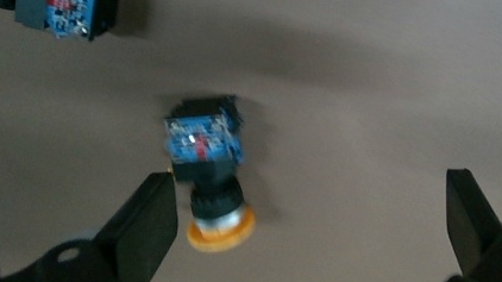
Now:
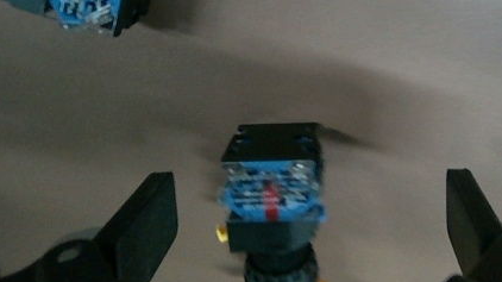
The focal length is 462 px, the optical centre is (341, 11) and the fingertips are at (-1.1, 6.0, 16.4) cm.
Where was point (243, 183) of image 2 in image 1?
[180, 135]
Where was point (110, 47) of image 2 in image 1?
[87, 48]
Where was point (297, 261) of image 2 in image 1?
[223, 188]
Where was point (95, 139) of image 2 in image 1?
[82, 112]
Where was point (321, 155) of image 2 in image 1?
[238, 116]
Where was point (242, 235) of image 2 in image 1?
[183, 171]
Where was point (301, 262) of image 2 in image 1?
[225, 189]
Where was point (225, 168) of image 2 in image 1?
[168, 124]
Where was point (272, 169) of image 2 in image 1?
[198, 123]
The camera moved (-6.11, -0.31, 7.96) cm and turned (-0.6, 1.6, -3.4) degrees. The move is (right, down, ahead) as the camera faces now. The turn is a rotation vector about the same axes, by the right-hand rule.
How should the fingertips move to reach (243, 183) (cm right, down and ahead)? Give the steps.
In image 1: (180, 135)
Lens distortion: small
With the camera's turn undone = (180, 135) rotated by (0.6, -1.6, 3.4) degrees = (159, 121)
Shift in x = 159 − 243 = -84 px
Pixels from centre = 159 − 341 = -182 px
Depth = (focal length × move right − pixels from centre × move ahead) ÷ shift = (462 × (-6.11) − (-182) × 7.96) ÷ (-84) = (-2822.82 − (-1448.72)) ÷ (-84) = -1374.1 ÷ (-84) = 16.4 cm
Right of the camera = (x − centre x) × depth ÷ focal length = (243 − 341) × 16.4 ÷ 462 = -3.5 cm
Down from the camera = (y − centre y) × depth ÷ focal length = (183 − 11) × 16.4 ÷ 462 = 6.1 cm
Offset = (right, down, depth) − fingertips = (-3.5, 6.1, 16.4) − (-1.1, 6.0, 16.4) = (-2.4, 0.1, 0.0) cm
Between the fingers? maybe
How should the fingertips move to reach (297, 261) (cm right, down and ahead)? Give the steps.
In image 1: (223, 188)
Lens distortion: small
With the camera's turn undone = (223, 188) rotated by (0.6, -1.6, 3.4) degrees = (199, 176)
Shift in x = 199 − 297 = -98 px
Pixels from centre = 199 − 341 = -142 px
Depth = (focal length × move right − pixels from centre × move ahead) ÷ shift = (462 × (-6.11) − (-142) × 7.96) ÷ (-98) = (-2822.82 − (-1130.32)) ÷ (-98) = -1692.5 ÷ (-98) = 17.3 cm
Right of the camera = (x − centre x) × depth ÷ focal length = (297 − 341) × 17.3 ÷ 462 = -1.6 cm
Down from the camera = (y − centre y) × depth ÷ focal length = (261 − 11) × 17.3 ÷ 462 = 9.4 cm
Offset = (right, down, depth) − fingertips = (-1.6, 9.4, 17.3) − (-1.1, 6.0, 16.4) = (-0.5, 3.4, 0.9) cm
Between the fingers? no
